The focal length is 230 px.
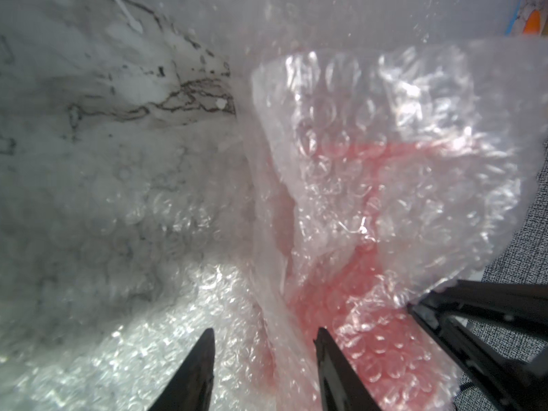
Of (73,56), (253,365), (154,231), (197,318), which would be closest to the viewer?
(73,56)

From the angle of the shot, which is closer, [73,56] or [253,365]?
[73,56]

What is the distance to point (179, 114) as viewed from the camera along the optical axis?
0.09 meters

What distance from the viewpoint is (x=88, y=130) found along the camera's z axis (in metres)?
0.07

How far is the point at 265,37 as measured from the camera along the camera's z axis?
0.10m

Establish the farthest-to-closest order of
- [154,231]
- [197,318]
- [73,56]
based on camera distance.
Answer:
[197,318] → [154,231] → [73,56]

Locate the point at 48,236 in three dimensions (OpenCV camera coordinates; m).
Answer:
(-0.075, 0.010, 0.072)

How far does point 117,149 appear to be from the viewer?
0.08 metres

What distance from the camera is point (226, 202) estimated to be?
10.8cm

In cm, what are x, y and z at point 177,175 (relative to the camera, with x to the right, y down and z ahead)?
(-3.9, -1.2, 9.2)

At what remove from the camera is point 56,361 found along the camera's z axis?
0.08 metres

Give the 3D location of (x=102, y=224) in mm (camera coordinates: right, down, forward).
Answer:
(-62, 6, 80)

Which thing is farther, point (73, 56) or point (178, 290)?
point (178, 290)

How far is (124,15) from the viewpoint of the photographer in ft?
0.23

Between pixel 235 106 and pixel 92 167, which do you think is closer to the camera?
pixel 92 167

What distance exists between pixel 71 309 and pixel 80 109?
67 millimetres

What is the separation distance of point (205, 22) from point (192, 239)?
0.266 feet

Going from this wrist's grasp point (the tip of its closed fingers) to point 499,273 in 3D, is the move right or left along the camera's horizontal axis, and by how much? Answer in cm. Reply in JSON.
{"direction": "right", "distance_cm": 52.9}

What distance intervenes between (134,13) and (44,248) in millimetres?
78

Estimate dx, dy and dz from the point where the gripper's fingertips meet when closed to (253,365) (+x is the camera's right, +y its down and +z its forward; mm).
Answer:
(-8, 44, 51)

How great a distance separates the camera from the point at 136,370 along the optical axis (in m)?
0.10

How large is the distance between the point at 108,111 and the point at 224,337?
0.11m

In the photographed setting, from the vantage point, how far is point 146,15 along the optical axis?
75 millimetres

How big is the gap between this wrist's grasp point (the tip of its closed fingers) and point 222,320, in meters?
0.04

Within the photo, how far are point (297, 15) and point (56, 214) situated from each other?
12.2 centimetres

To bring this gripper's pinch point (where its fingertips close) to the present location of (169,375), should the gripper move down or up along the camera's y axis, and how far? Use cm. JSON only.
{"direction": "down", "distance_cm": 2.7}

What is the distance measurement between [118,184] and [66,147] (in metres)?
0.02
